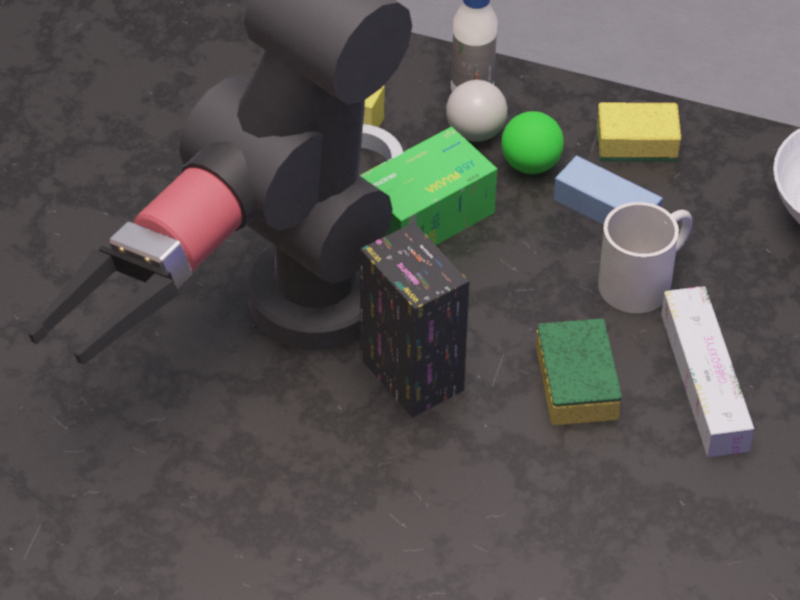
the sponge at [578, 372] width (cm):
7
real length of the box at [413, 319] (cm):
20
the sponge at [578, 372] → the box at [413, 319] length (cm):
20
measured depth of the sponge at [578, 372] (cm):
253
